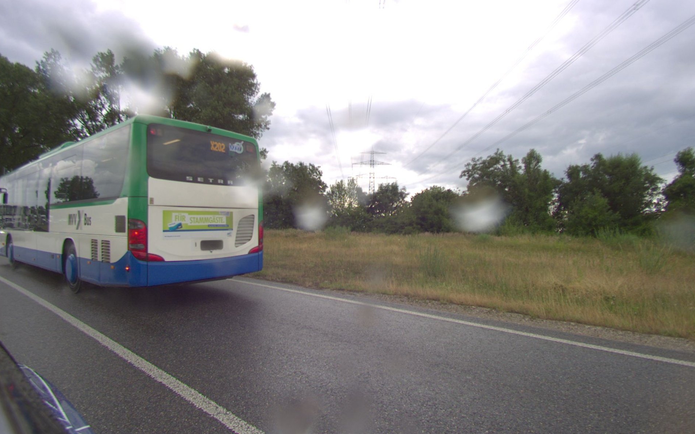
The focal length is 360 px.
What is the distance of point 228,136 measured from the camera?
271 inches

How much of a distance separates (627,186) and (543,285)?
117 ft

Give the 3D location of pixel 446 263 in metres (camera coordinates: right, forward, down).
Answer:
(3.06, 11.39, 1.39)

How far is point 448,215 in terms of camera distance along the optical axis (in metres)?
42.9

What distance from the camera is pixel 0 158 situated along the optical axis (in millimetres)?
58349

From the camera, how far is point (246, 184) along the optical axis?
552cm

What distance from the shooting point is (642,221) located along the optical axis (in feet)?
115

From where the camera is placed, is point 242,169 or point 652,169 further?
point 652,169

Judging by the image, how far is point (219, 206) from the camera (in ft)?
16.9

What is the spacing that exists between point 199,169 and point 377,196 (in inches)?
1759

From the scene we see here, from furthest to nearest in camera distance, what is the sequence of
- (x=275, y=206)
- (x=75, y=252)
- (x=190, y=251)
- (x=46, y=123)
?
(x=46, y=123) > (x=75, y=252) > (x=275, y=206) > (x=190, y=251)

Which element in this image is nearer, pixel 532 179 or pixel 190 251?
pixel 190 251

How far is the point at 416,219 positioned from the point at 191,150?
33.7 metres

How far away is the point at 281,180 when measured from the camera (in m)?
6.00

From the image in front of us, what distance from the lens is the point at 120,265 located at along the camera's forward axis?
571 cm

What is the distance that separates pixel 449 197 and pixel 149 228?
159 feet

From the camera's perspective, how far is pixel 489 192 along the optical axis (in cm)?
3857

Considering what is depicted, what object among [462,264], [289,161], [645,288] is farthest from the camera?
[462,264]

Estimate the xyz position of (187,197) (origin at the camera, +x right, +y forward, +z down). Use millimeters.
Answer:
(-2109, 4780, -255)

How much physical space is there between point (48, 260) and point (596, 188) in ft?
145

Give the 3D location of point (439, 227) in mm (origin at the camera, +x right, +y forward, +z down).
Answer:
(9162, 36560, 976)

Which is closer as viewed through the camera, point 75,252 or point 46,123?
point 75,252

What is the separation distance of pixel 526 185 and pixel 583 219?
31.9 feet
